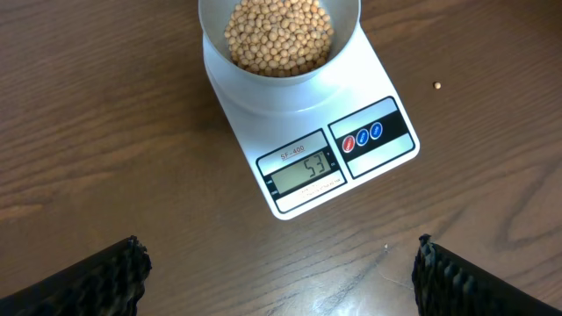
Question: Which way should I jog the tool to line it up with the bowl near [346, 21], left or right?
Answer: right

Question: Say whether the arm needs to shift left or right to align with the scale near [255, 132].
Answer: left

Question: Determine if the end effector, advanced 10 cm along its pointing direction, would still be short of the bowl near [346, 21]. Answer yes or no.
Answer: Yes.

Question: Advance the TCP 27 cm along its approach direction: would it remain short of the scale near [255, 132]? Answer yes or no.
Answer: No.

Question: you need to point at the bowl near [346, 21] - up or down in your camera picture?
Answer: up

